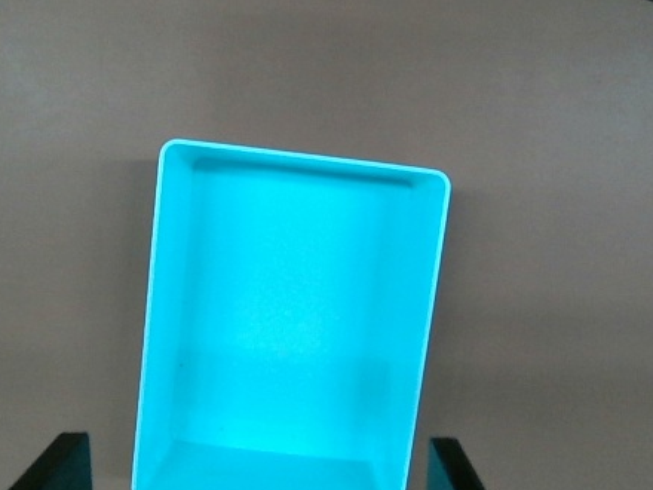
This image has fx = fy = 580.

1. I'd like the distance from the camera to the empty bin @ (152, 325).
~19.3 inches
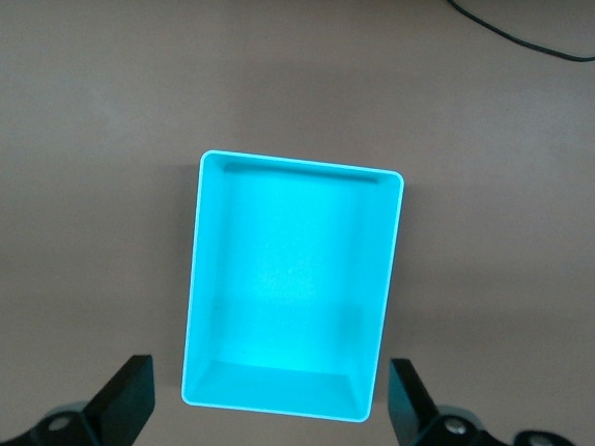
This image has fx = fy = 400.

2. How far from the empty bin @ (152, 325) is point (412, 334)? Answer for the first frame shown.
~9.0 inches
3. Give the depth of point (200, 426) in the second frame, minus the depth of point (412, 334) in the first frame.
3.8 inches
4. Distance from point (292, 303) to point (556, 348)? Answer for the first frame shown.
~11.0 inches
